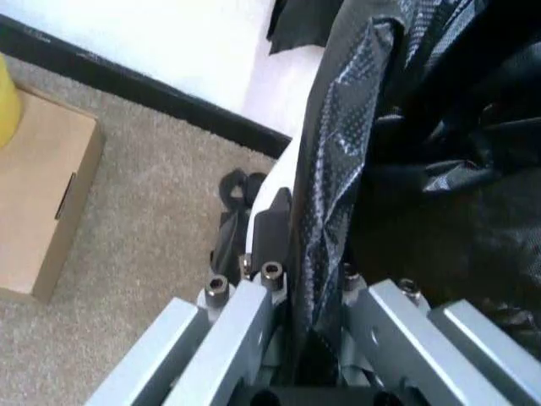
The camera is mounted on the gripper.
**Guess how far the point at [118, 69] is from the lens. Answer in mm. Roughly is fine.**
428 millimetres

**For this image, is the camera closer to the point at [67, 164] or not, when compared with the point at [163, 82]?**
yes

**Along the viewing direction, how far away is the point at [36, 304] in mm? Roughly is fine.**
328 millimetres

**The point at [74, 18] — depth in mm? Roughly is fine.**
374 millimetres

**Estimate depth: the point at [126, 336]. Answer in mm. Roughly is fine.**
357 millimetres

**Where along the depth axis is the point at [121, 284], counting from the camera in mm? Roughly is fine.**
373 millimetres

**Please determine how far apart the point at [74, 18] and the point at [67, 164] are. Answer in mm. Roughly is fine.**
160 millimetres

